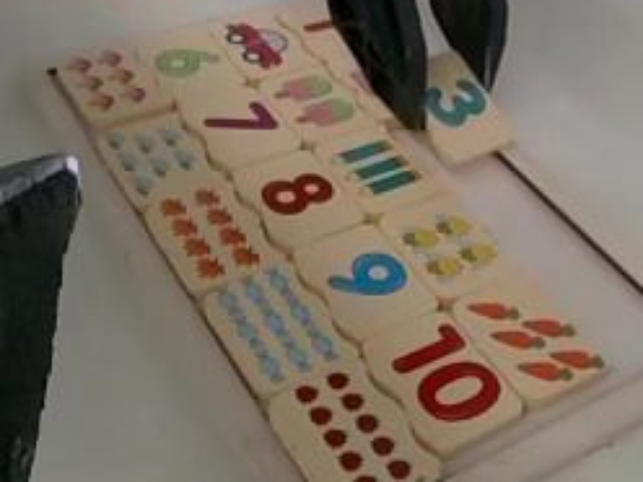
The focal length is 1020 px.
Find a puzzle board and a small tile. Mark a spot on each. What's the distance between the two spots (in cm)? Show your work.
Puzzle board: pixel (403, 330), depth: about 25.8 cm
Small tile: pixel (340, 428), depth: about 23.4 cm
Offset across the image: about 2.4 cm
Depth offset = 25.8 - 23.4 = 2.4 cm
Total distance = sqrt(offset across the image^2 + depth offset^2) = sqrt(2.4^2 + 2.4^2) = 3.4 cm
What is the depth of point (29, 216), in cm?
9.0
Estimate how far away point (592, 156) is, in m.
0.32
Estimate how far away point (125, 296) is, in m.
0.26
